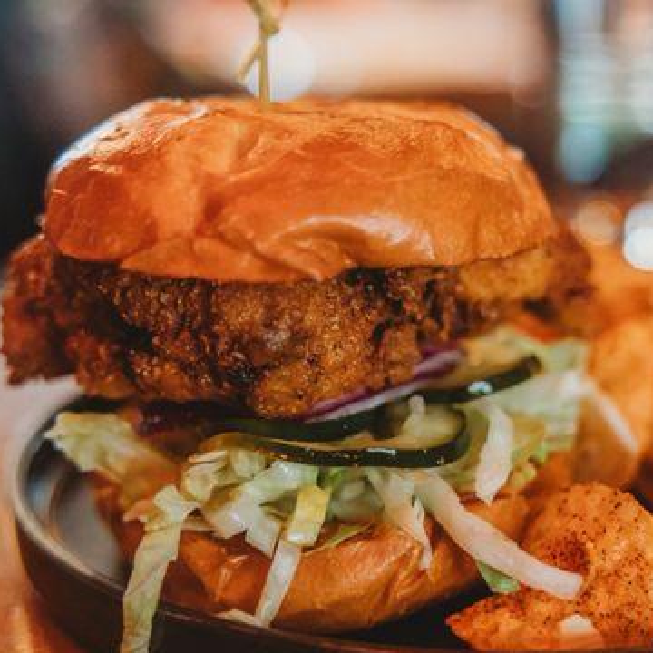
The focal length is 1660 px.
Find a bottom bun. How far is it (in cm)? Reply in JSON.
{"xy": [321, 574], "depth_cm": 36.0}
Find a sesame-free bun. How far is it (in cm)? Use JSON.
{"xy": [291, 189], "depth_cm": 35.1}
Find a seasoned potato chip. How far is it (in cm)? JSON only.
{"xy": [606, 574], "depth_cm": 35.5}
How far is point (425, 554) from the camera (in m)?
0.369
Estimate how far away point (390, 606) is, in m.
0.367
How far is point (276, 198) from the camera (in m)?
0.349
